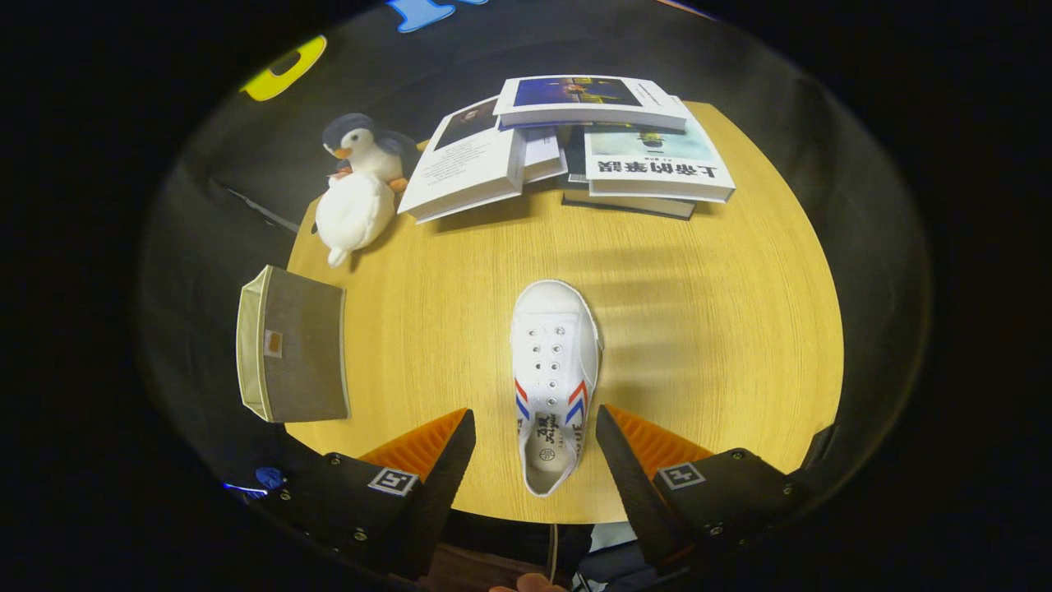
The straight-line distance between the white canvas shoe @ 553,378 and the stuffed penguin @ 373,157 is 49 cm.
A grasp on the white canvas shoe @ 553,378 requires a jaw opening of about 8 cm.
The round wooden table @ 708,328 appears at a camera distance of 25 cm.
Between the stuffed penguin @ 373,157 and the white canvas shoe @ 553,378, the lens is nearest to the white canvas shoe.
